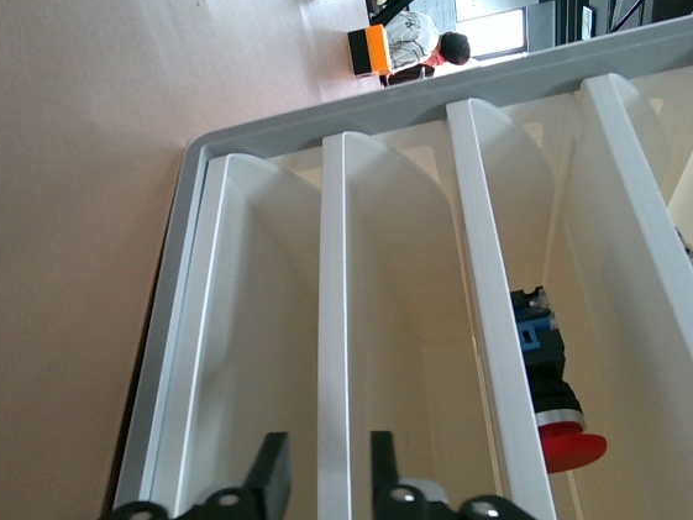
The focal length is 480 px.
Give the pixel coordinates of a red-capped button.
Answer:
(554, 403)

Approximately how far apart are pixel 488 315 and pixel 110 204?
165mm

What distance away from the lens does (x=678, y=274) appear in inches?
6.63

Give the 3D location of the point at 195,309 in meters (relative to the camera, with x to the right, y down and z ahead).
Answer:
(-0.069, 0.023, 0.221)

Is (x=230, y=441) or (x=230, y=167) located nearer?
(x=230, y=441)

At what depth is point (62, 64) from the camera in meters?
0.195

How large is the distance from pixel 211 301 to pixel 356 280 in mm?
70

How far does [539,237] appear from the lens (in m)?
0.333

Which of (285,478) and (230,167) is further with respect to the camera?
(230,167)

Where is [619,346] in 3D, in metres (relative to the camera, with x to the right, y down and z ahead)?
(0.129, 0.041, 0.220)

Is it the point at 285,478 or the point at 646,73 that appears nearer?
the point at 285,478

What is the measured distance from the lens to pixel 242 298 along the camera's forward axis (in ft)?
0.852

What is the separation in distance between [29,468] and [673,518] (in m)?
0.238

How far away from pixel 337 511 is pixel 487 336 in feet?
0.268

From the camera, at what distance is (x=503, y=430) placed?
0.513 feet

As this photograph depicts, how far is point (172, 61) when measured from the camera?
0.276m

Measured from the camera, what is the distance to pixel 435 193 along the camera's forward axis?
0.294m

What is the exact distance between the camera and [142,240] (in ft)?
0.746
